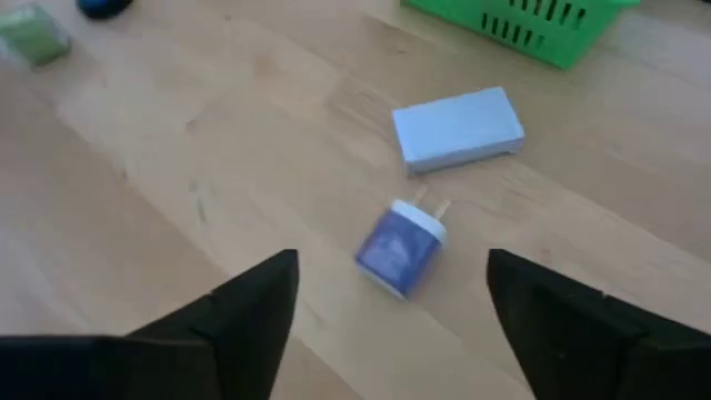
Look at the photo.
Someone facing the camera is told to glance toward the green block at pixel x=33, y=39. With 12 o'clock straight ahead, should they glance nearer 9 o'clock or 3 o'clock?
1: 9 o'clock
2: 3 o'clock
2
Imagine looking back at the camera from the far side of the scene. Would the green block at pixel x=33, y=39 be on your right or left compared to the pale blue block at pixel x=458, y=129?
1: right
2: left
1
If the picture were flipped upside down, would the green block at pixel x=33, y=39 be below the pale blue block at pixel x=458, y=129?
1: yes
2: no
1
